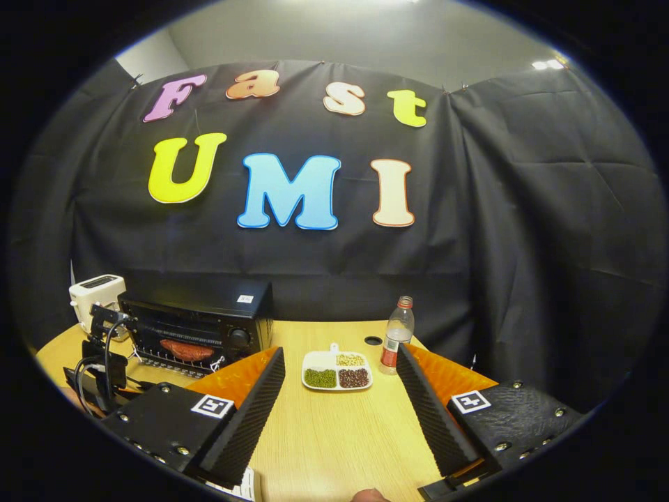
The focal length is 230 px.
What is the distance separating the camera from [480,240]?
72.4 centimetres

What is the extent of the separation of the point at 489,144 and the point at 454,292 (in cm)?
71.2

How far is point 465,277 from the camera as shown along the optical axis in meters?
0.796

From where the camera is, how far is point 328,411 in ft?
1.001

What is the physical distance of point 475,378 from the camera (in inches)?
3.13

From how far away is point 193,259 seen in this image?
25.10 inches

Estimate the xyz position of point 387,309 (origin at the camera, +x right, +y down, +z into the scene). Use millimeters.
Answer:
(184, 231, 747)

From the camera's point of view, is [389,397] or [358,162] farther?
[358,162]

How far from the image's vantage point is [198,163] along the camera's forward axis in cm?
61.4

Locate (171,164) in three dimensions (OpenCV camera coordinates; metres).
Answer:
(-0.590, -0.355, 0.592)

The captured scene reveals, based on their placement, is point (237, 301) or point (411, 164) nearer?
point (237, 301)

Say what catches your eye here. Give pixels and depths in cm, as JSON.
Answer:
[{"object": "divided dish", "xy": [336, 369], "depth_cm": 42.2}, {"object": "bottle", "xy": [397, 335], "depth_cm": 39.6}]

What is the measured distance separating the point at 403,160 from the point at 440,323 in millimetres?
720

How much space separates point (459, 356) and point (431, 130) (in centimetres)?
109.6

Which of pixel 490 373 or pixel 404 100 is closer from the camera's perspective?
pixel 490 373

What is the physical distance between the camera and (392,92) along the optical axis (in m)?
0.723

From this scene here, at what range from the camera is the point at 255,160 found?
64.8 cm

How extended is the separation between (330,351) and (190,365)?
0.326 metres
